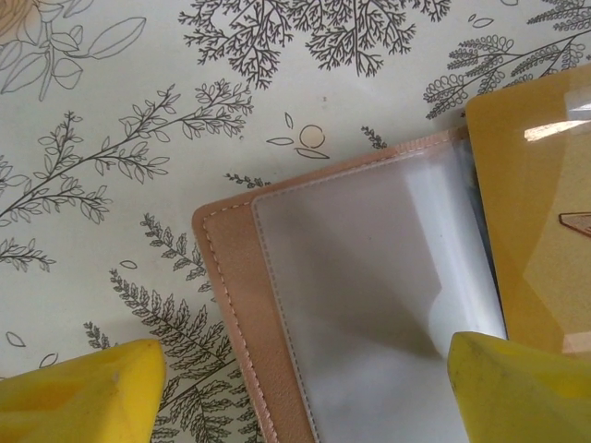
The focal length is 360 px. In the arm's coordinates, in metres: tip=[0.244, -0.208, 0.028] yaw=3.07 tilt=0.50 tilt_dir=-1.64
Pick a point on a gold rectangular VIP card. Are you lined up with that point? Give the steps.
Gold rectangular VIP card: at (530, 128)
Going straight down, the gripper lands at: (305, 341)
Offset right in the image: about 0.058 m
Offset up in the image: about 0.056 m
Image right, in the arm's axes = (cos(yaw), sin(yaw)) = (cos(3.07), sin(3.07)) = (-0.997, 0.072)
Image up, in the arm's axes = (-sin(yaw), cos(yaw)) = (-0.072, -0.997)
Move = offset right * image right + offset up * image up = 0.058 * (-0.997, 0.072) + 0.056 * (-0.072, -0.997) = (-0.062, -0.052) m
New position = tip + move = (0.244, -0.208) + (-0.062, -0.052) = (0.182, -0.260) m
Distance to move = sqrt((-0.062)^2 + (-0.052)^2) = 0.081 m
Lined up (within 0.02 m)? 0.081 >= 0.02, so no
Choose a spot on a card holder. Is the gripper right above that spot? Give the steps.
Card holder: at (349, 268)
Going straight down, the gripper lands at: (305, 341)
Offset right in the image: about 0.013 m
Offset up in the image: about 0.021 m
Image right, in the arm's axes = (cos(yaw), sin(yaw)) = (cos(3.07), sin(3.07)) = (-0.997, 0.072)
Image up, in the arm's axes = (-sin(yaw), cos(yaw)) = (-0.072, -0.997)
Move = offset right * image right + offset up * image up = 0.013 * (-0.997, 0.072) + 0.021 * (-0.072, -0.997) = (-0.014, -0.020) m
New position = tip + move = (0.244, -0.208) + (-0.014, -0.020) = (0.230, -0.228) m
Distance to move = sqrt((-0.014)^2 + (-0.020)^2) = 0.024 m
Lined up (within 0.02 m)? 0.024 >= 0.02, so no
